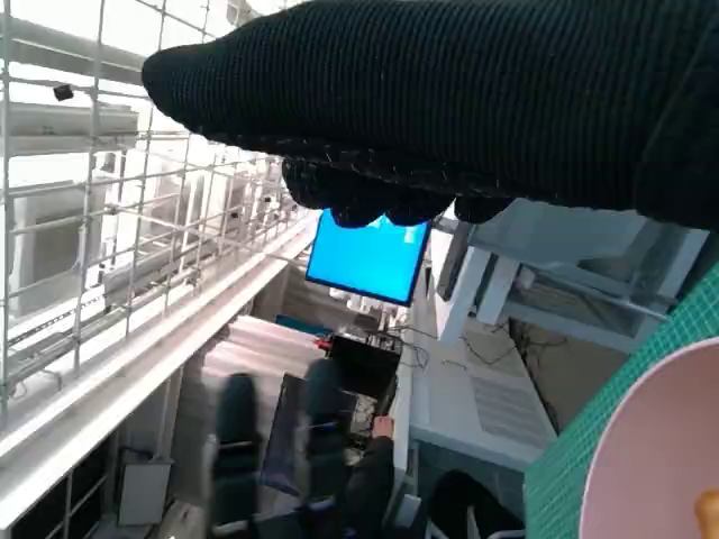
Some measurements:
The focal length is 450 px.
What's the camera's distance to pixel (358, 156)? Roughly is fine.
Approx. 3in
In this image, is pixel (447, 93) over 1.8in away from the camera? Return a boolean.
True
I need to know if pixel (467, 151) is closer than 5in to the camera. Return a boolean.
True
